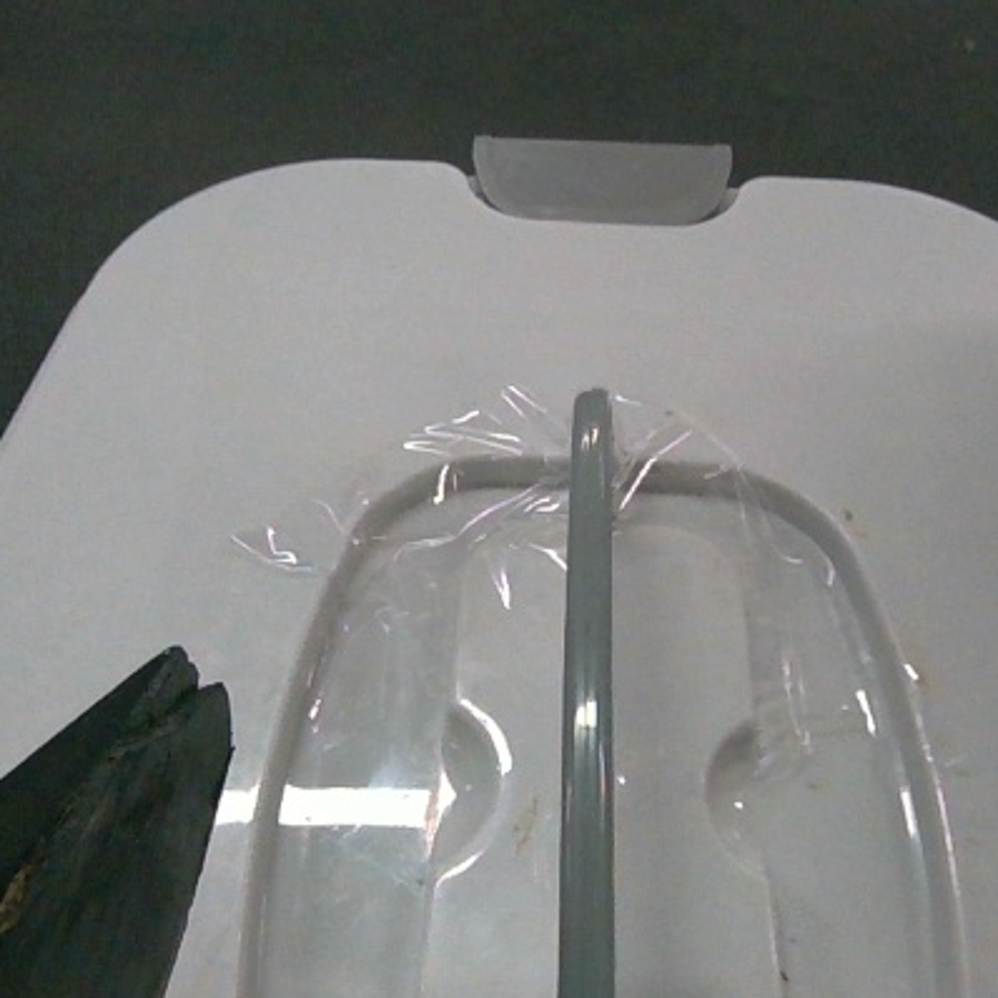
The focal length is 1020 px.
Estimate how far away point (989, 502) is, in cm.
18.2
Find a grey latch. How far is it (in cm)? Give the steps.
Location: (537, 179)
Endpoints: (478, 176), (726, 187)
Size in pixels = √((726 − 478)² + (187 − 176)²) = 248 px
Actual size ≈ 5.8 cm
Depth = focal length × actual size / size in pixels = 1020 × 5.8 / 248 = 23.9 cm
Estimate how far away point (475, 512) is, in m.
0.178
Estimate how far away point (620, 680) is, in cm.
16.3
